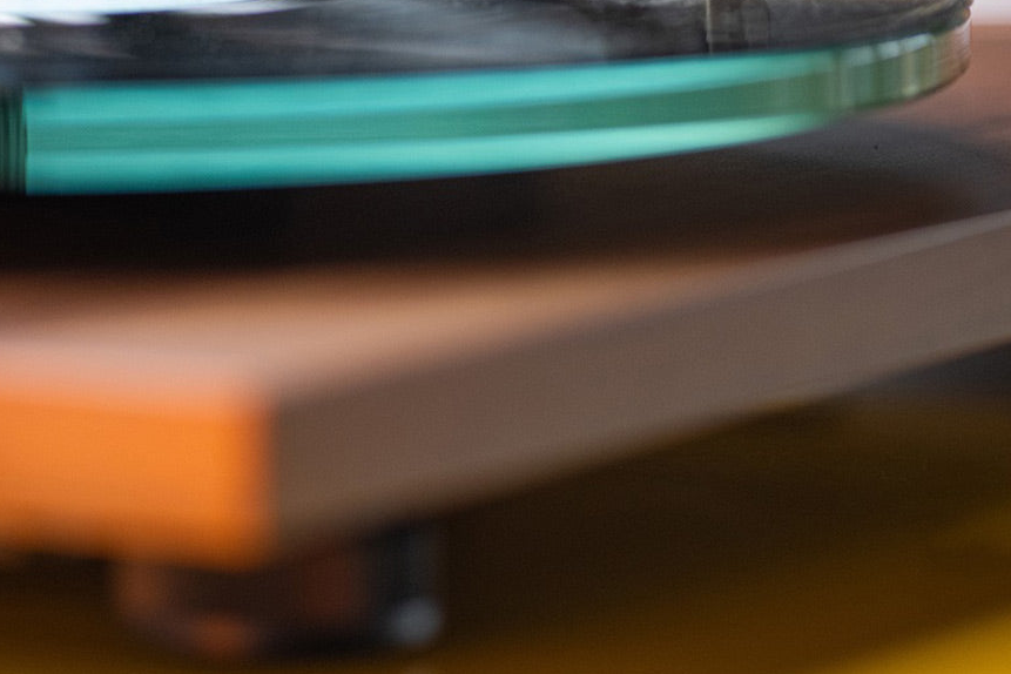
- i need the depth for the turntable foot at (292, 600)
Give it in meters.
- It's about 0.560 meters away.
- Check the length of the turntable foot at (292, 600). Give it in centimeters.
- I'd guess 5.0 centimeters.
